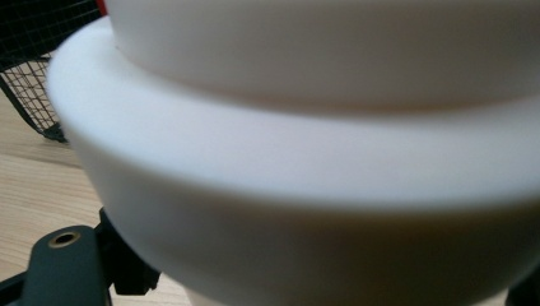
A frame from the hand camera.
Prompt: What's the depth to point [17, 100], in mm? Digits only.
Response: 289

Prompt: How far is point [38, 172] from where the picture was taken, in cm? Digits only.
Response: 27.9

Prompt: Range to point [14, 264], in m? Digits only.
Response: 0.202

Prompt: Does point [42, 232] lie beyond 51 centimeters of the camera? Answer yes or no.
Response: no

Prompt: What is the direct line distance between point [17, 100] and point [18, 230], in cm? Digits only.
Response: 14.8

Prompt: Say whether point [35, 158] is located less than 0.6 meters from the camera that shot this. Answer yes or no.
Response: yes

